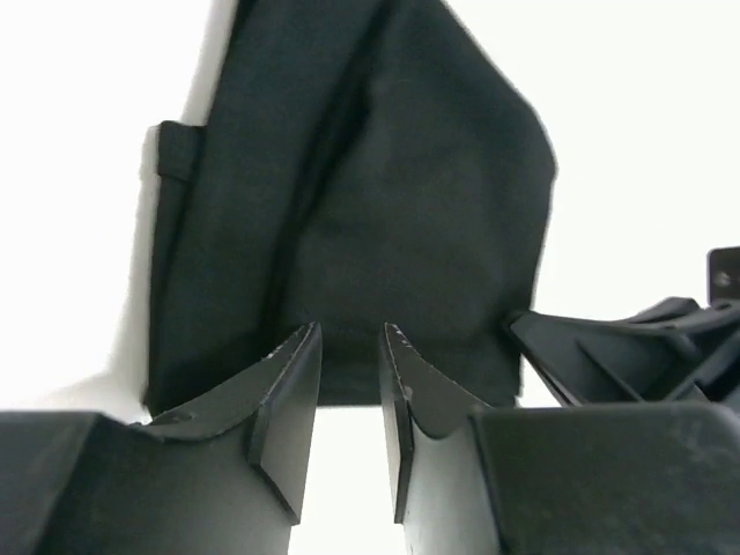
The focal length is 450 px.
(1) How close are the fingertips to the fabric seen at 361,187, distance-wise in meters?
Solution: roughly 0.057 m
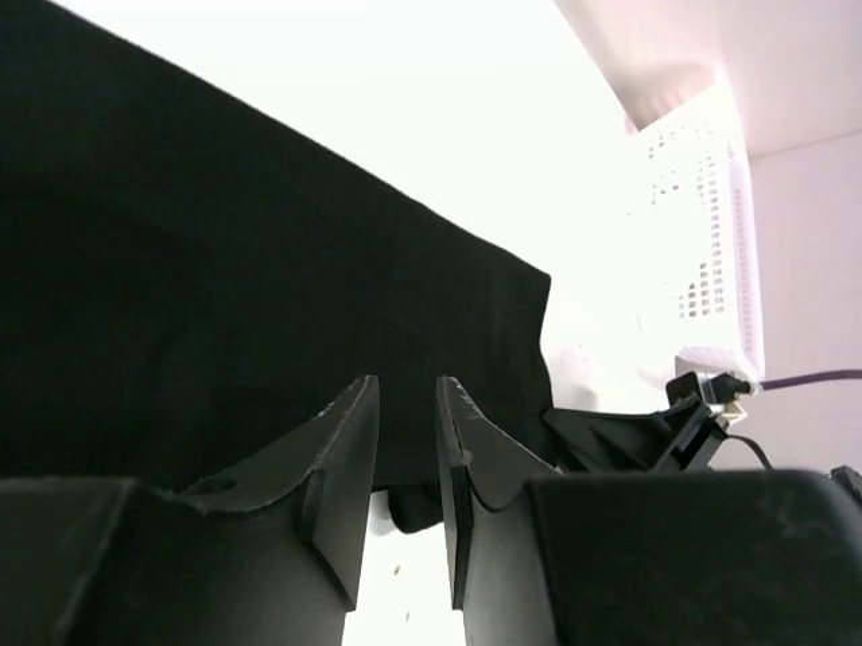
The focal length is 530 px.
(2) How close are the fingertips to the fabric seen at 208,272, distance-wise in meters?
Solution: roughly 0.095 m
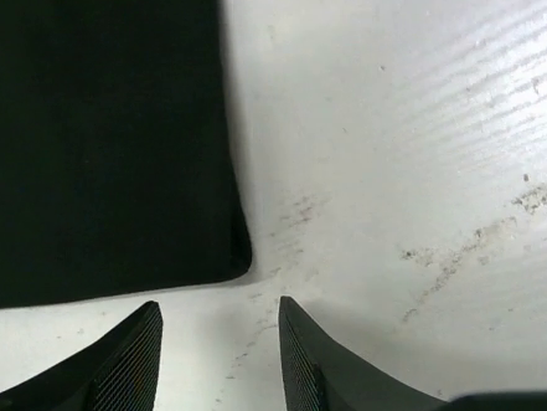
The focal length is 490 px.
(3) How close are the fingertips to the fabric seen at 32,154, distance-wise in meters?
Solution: roughly 0.138 m
